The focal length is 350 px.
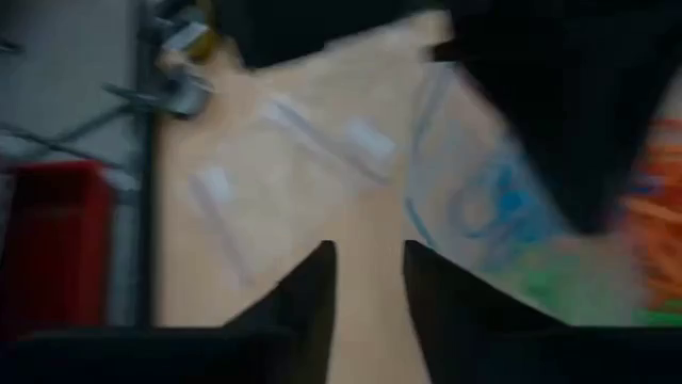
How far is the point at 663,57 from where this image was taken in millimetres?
85

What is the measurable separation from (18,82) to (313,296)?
11.096 feet

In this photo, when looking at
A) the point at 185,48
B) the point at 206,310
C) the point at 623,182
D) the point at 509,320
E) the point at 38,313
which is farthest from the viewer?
the point at 38,313

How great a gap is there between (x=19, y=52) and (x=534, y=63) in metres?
3.628

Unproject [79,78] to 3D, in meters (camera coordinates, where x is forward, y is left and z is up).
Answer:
(2.116, 1.639, 0.723)

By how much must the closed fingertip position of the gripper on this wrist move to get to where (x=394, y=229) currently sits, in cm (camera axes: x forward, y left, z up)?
(20.1, -3.6, -1.2)

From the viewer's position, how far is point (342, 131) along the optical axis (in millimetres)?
361

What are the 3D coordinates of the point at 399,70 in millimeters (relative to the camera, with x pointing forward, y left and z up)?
(354, -57, 128)

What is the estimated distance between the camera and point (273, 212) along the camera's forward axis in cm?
36.8

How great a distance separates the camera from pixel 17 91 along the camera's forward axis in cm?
238.8

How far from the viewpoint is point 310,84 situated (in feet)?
1.300

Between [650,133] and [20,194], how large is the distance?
1605 mm

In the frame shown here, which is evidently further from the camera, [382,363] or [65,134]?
[65,134]

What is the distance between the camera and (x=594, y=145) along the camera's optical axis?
92 millimetres

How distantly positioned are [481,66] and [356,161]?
0.236 meters

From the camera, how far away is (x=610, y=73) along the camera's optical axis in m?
0.082

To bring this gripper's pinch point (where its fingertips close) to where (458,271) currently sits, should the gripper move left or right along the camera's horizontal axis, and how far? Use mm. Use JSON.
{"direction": "right", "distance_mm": 18}

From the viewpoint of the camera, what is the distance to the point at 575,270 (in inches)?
9.74

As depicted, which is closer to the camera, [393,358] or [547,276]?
[547,276]

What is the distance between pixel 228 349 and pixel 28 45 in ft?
11.740

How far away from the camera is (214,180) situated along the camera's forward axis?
41.4cm

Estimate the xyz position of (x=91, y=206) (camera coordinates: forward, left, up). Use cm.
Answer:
(114.6, 84.7, -3.8)

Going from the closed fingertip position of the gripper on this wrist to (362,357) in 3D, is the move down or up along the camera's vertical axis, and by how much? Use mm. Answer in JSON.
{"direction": "down", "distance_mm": 119}

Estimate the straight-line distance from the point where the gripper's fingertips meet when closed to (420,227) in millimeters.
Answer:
201

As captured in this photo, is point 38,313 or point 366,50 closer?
point 366,50

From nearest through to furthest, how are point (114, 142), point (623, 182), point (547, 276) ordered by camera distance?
point (623, 182), point (547, 276), point (114, 142)

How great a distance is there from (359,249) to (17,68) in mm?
3365
